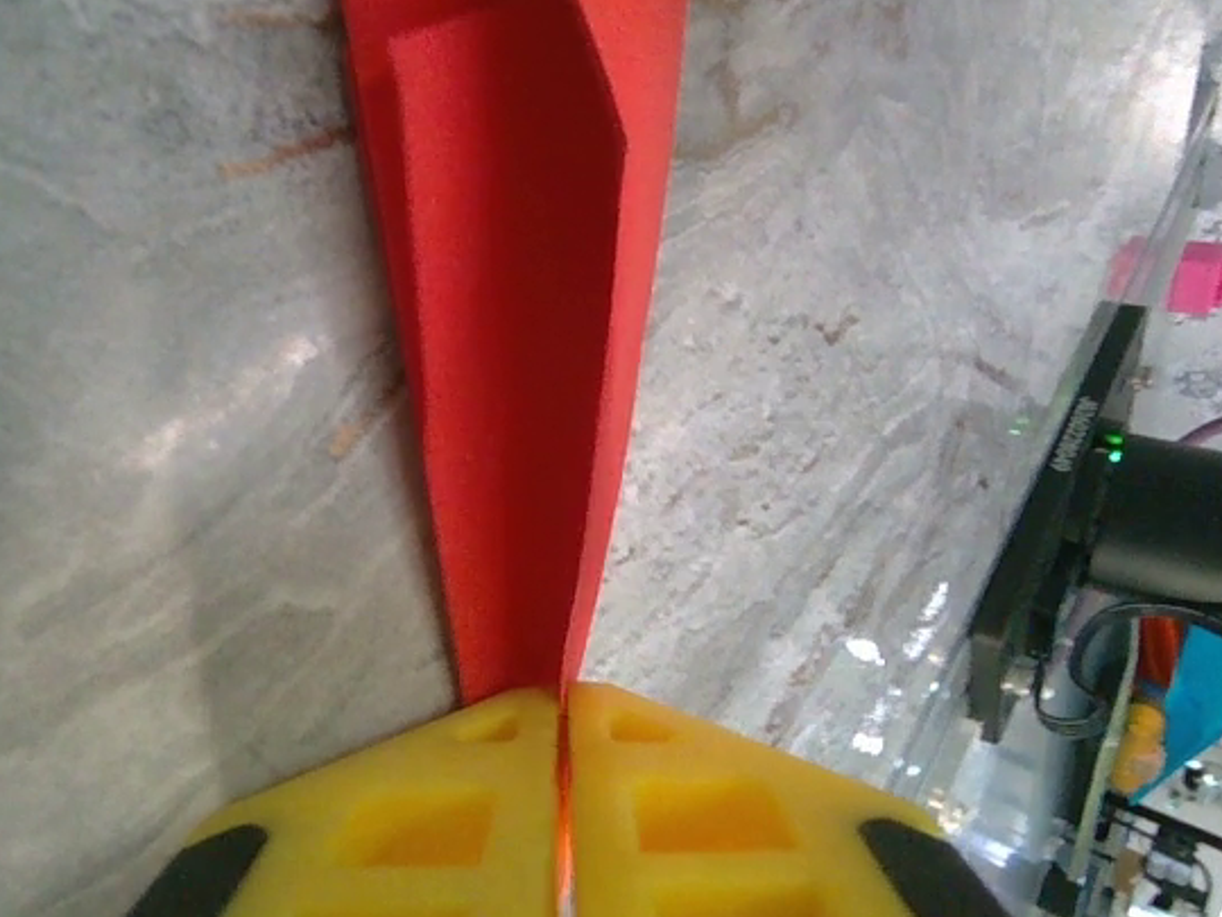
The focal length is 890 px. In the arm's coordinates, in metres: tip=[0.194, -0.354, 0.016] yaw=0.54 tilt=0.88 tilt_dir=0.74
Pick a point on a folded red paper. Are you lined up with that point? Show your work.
Folded red paper: pixel (512, 263)
Where the gripper would land, going straight down: (518, 714)
Error right in the image ≈ -0.007 m
Error up in the image ≈ 0.050 m
Image right, in the arm's axes = (cos(yaw), sin(yaw)) = (cos(0.54), sin(0.54)) = (0.858, 0.514)
Image up, in the arm's axes = (-sin(yaw), cos(yaw)) = (-0.514, 0.858)
Move = error right · image right + error up · image up = -0.007 · (0.858, 0.514) + 0.050 · (-0.514, 0.858) = (-0.032, 0.039) m
Goal = tip + move = (0.194, -0.354) + (-0.032, 0.039) = (0.162, -0.315) m
Distance to move = √((-0.032)² + 0.039²) = 0.050 m
Lined up (within 0.02 m)? 0.050 ≥ 0.02, so no
